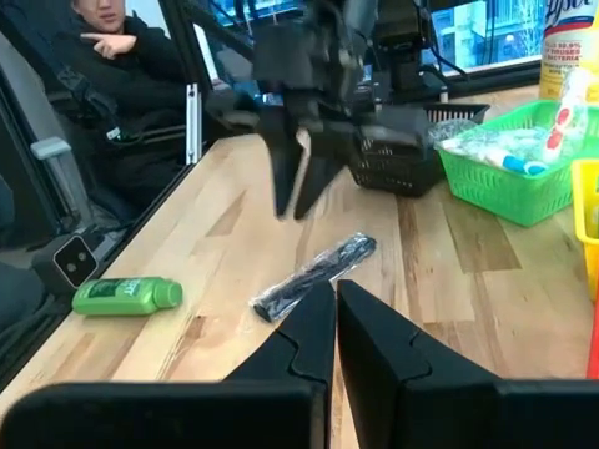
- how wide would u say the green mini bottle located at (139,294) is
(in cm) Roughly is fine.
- approx. 3 centimetres
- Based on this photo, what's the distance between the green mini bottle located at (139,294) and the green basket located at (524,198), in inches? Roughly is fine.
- approx. 13 inches
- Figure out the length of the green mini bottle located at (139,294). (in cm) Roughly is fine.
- approx. 10 centimetres
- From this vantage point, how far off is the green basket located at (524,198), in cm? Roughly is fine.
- approx. 33 centimetres
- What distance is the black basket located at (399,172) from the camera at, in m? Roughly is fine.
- approx. 0.42 metres
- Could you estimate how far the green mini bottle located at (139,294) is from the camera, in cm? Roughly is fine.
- approx. 35 centimetres
